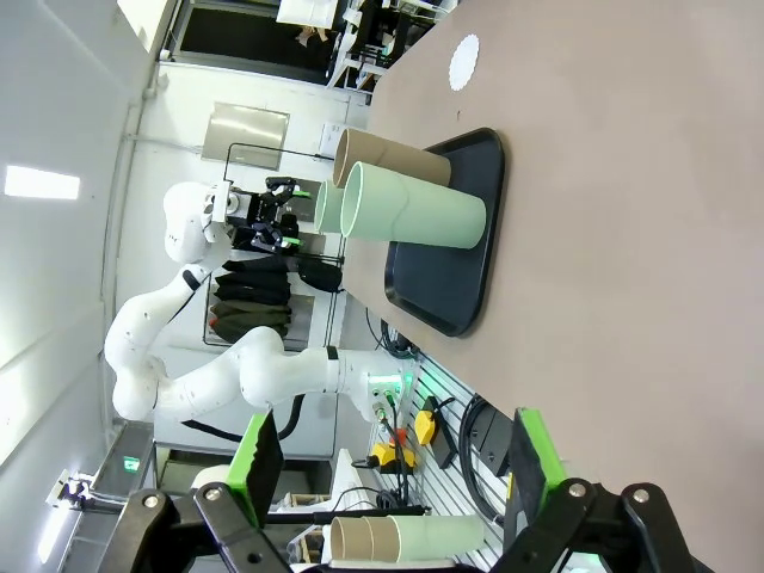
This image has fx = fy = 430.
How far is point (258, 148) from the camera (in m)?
4.19
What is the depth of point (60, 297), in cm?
264.7
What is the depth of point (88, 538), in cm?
242.6
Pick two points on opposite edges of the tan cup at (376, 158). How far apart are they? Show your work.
Actual size: about 16.2 cm
Edges: (336, 158), (445, 158)
Size in the image = 445 - 336 = 109 px
